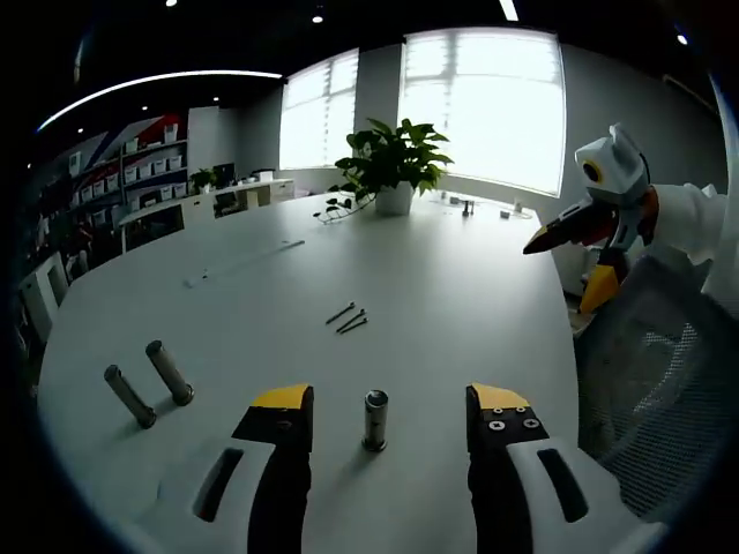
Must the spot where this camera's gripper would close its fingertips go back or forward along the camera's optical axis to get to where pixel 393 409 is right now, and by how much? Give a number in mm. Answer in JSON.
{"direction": "forward", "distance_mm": 73}

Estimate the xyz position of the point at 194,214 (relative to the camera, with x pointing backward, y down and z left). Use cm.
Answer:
(-205.6, -77.7, 213.7)

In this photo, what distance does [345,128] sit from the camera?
2815 millimetres

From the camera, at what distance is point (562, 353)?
244mm

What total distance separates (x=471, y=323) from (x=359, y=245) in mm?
326

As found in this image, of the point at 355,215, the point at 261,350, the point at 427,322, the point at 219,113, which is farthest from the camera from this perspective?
the point at 219,113

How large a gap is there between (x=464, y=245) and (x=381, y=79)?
2.77m

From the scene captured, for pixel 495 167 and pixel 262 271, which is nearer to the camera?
pixel 262 271

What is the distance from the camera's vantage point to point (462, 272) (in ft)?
1.46

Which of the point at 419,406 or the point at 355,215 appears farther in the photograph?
the point at 355,215

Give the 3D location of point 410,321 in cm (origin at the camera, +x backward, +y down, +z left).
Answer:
(-30.2, 4.8, -3.2)

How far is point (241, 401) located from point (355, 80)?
3.60 metres

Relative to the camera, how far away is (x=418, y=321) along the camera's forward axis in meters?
0.30

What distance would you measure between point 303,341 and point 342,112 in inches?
137.30

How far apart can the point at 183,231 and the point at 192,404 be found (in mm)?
850

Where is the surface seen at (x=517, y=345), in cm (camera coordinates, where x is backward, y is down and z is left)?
(-26.3, 7.7, -16.4)

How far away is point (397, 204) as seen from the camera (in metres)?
0.83

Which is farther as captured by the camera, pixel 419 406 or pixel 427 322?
pixel 427 322

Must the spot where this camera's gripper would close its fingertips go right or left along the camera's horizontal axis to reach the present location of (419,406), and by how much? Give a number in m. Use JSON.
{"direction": "right", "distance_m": 0.027}

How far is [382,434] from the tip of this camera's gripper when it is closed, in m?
0.05

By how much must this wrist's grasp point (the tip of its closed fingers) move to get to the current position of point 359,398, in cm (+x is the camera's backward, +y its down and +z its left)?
(-8.1, 4.2, 2.5)

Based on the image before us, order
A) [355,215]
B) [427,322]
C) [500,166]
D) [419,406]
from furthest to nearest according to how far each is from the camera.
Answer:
[500,166]
[355,215]
[427,322]
[419,406]

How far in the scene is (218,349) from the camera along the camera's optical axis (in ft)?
0.74

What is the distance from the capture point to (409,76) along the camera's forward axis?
2014 mm

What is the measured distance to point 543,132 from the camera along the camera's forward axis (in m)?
1.61

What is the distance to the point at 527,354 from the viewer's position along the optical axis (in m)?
0.25

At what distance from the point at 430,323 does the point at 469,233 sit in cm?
50.0
